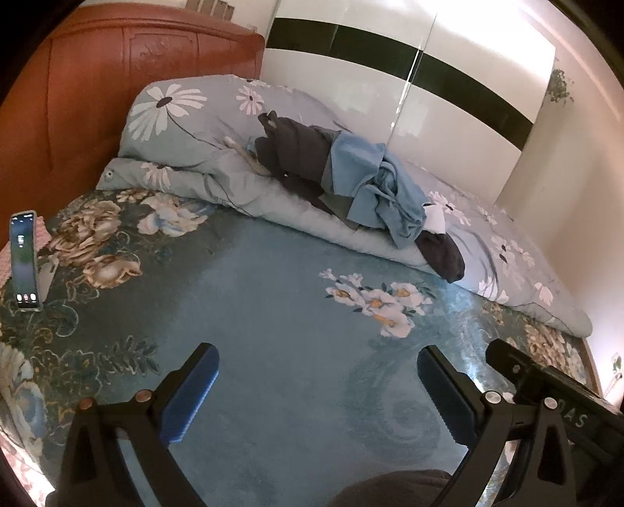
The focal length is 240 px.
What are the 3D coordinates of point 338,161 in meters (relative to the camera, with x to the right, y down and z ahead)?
(0.050, -0.237, 0.468)

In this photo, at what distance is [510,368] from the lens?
151mm

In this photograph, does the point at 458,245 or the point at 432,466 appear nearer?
the point at 432,466

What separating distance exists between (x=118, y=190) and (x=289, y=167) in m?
0.47

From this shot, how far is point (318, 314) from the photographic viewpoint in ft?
1.25

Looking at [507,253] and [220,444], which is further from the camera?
[507,253]

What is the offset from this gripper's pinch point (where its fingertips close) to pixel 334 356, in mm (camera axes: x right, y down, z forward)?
(29, 83, 203)

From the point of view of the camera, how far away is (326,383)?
0.30 metres

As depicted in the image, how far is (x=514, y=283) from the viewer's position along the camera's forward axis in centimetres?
53.0

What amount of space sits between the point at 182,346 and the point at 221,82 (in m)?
0.81

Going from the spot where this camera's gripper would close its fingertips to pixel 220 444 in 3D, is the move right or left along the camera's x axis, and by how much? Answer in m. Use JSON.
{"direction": "left", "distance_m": 0.104}

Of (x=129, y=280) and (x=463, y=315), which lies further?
(x=463, y=315)

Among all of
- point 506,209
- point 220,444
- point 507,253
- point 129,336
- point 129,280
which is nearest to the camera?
point 220,444

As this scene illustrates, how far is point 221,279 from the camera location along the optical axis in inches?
14.89

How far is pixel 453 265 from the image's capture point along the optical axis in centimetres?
48.1

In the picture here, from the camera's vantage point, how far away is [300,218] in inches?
19.33

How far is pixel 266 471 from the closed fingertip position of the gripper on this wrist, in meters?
0.20

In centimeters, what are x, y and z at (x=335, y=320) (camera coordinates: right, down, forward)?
(3.4, 7.3, 37.9)

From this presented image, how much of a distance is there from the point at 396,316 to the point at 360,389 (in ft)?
0.53

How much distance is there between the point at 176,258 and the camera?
381mm

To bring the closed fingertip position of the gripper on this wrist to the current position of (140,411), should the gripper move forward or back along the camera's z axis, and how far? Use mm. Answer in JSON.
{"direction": "back", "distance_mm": 75}

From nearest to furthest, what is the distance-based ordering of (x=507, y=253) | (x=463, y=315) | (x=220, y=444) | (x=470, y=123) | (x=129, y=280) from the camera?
(x=220, y=444) < (x=129, y=280) < (x=463, y=315) < (x=507, y=253) < (x=470, y=123)

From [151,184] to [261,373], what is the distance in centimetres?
52.2

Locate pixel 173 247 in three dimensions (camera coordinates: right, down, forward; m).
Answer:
(-0.263, -0.050, 0.396)

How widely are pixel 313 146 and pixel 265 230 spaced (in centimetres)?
20.8

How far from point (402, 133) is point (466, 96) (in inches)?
22.34

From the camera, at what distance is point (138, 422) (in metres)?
0.05
